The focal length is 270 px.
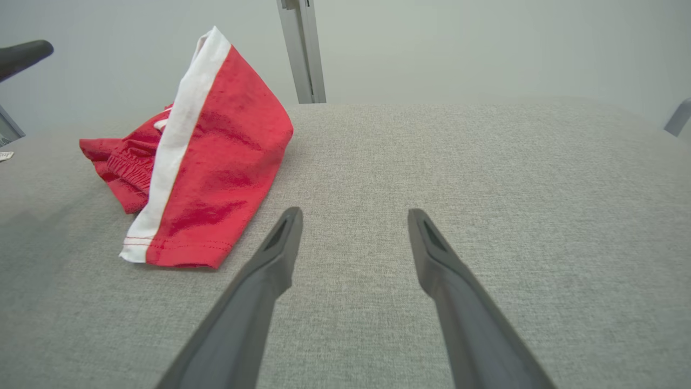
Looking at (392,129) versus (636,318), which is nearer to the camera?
(636,318)

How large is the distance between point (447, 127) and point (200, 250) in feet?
0.906

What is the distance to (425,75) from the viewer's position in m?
0.644

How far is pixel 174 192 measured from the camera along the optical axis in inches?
7.51

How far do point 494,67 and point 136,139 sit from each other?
707 millimetres

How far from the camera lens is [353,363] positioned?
13.8 centimetres

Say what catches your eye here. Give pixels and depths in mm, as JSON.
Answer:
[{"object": "garment", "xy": [200, 156], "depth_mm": 199}]

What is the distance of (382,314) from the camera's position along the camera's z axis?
15.4 centimetres

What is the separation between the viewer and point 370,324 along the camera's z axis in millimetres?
150

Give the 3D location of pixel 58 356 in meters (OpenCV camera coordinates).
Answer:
(-0.176, 0.100, 0.152)

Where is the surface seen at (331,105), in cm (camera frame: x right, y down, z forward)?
(-1.9, -12.8, 39.1)

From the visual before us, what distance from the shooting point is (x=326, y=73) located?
0.664 meters

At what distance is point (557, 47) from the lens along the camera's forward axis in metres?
0.578

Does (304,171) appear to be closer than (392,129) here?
Yes

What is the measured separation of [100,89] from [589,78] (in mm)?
1283

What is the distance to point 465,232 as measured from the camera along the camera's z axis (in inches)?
7.49

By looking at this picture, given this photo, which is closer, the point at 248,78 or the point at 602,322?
the point at 602,322

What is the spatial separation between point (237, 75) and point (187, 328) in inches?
7.54
